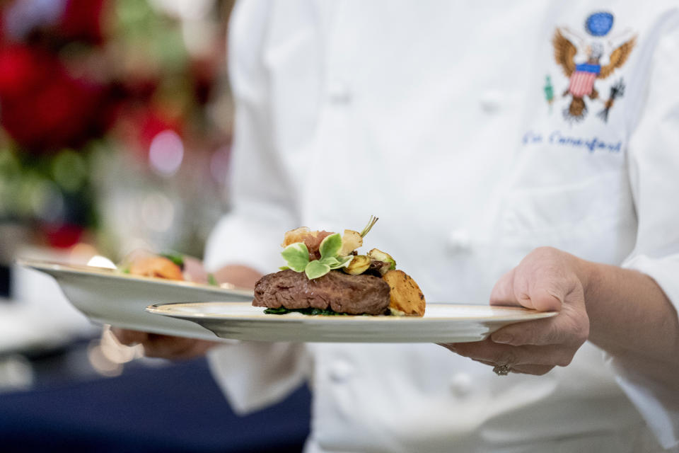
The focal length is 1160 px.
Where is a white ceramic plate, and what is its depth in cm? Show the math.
Pixel: (350, 328)
Edges: (146, 308), (554, 313)
Apparent size = sqrt((554 - 146)^2 + (313 - 308)^2) = 408 px
Actual size: about 25.3 cm
Distance from the camera = focal length * actual size / apparent size = 1160 * 25.3 / 408 = 71.9 cm
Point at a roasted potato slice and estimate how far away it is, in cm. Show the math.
Pixel: (404, 294)
Edges: (389, 271), (419, 316)
Apparent size = sqrt((419 - 389)^2 + (316 - 271)^2) = 54 px
Actual size: about 3.7 cm
Distance from the camera = focal length * actual size / apparent size = 1160 * 3.7 / 54 = 79.5 cm
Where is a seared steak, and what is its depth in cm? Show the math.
Pixel: (323, 291)
Edges: (255, 289), (388, 296)
Apparent size = sqrt((388 - 255)^2 + (296 - 289)^2) = 133 px
Actual size: about 9.0 cm
Distance from the camera = focal length * actual size / apparent size = 1160 * 9.0 / 133 = 78.5 cm
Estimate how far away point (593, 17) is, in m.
0.990
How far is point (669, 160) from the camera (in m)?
0.929
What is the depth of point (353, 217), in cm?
112.7
